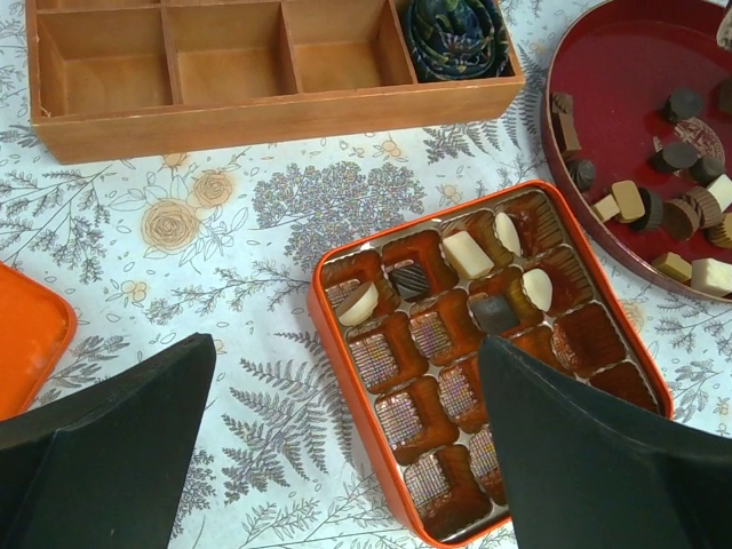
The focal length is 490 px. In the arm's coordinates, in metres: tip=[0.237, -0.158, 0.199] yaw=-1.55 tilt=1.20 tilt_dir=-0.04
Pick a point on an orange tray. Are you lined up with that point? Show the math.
Orange tray: at (403, 357)
Going straight down, the gripper lands at: (306, 397)
Error right in the picture ≈ 0.065 m
Error up in the picture ≈ 0.027 m
Picture right, in the arm's axes = (cos(yaw), sin(yaw)) = (cos(-1.55), sin(-1.55)) = (0.021, -1.000)
Picture up, in the arm's axes = (-sin(yaw), cos(yaw)) = (1.000, 0.021)
Move = error right × picture right + error up × picture up = 0.065 × (0.021, -1.000) + 0.027 × (1.000, 0.021) = (0.028, -0.064) m
New position = tip + move = (0.237, -0.158) + (0.028, -0.064) = (0.265, -0.222) m
Length of the move = √(0.028² + (-0.064)²) = 0.070 m
Lined up (within 0.02 m)? 0.070 ≥ 0.02, so no
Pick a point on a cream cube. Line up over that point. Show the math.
Cream cube: at (713, 273)
Going straight down, the gripper lands at: (306, 397)
Error right in the picture ≈ 0.315 m
Error up in the picture ≈ 0.097 m
Picture right, in the arm's axes = (cos(yaw), sin(yaw)) = (cos(-1.55), sin(-1.55)) = (0.021, -1.000)
Picture up, in the arm's axes = (-sin(yaw), cos(yaw)) = (1.000, 0.021)
Move = error right × picture right + error up × picture up = 0.315 × (0.021, -1.000) + 0.097 × (1.000, 0.021) = (0.104, -0.313) m
New position = tip + move = (0.237, -0.158) + (0.104, -0.313) = (0.341, -0.471) m
Length of the move = √(0.104² + (-0.313)²) = 0.330 m
Lined up to begin with (within 0.02 m)? 0.330 ≥ 0.02, so no
